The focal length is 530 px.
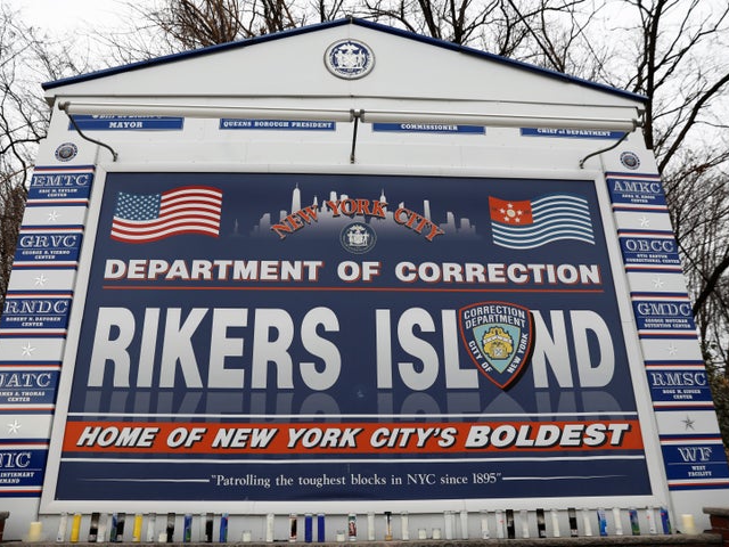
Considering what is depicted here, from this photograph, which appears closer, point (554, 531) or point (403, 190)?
point (554, 531)

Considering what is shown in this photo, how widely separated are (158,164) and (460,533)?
4.60 metres

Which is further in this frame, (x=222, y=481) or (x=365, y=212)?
(x=365, y=212)

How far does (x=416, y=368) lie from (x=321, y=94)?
10.7 ft

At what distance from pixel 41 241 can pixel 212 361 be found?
2.16 m

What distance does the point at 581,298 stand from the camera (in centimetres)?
539

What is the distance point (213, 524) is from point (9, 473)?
1.81 m

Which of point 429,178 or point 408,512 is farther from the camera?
point 429,178

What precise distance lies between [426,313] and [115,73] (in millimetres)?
4378

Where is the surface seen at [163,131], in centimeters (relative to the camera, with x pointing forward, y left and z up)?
(576, 219, 155)

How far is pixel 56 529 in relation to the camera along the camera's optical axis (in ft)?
14.3

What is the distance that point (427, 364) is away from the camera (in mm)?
5046

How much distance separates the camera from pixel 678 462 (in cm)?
488

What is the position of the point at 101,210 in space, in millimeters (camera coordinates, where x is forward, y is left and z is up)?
(5415, 2698, 650)

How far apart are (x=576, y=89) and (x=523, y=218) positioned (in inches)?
72.1

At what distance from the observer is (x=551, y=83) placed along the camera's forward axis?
6255 millimetres

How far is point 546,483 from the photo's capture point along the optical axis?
4714 millimetres

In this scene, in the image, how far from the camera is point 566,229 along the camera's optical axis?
5.65 meters

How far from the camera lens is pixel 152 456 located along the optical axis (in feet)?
15.0

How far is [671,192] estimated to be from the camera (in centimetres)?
1120

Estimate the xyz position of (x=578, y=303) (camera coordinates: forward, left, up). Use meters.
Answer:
(5.36, -2.12, -0.30)
